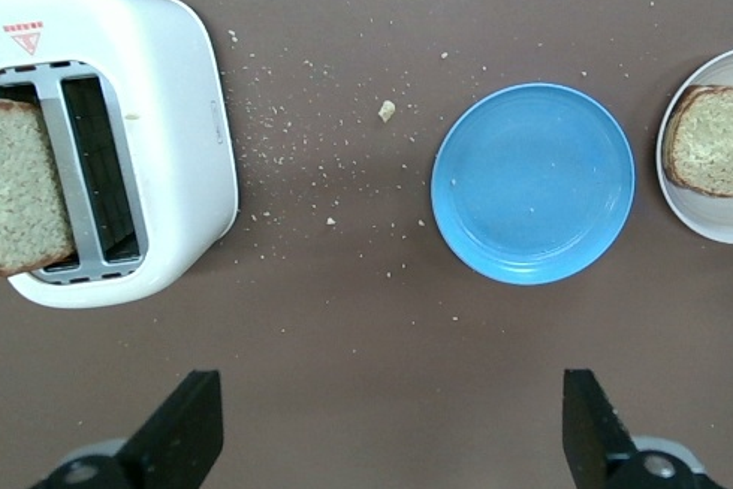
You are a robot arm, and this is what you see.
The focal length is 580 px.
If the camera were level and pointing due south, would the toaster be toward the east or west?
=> east
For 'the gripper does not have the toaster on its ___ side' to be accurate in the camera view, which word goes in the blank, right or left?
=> right
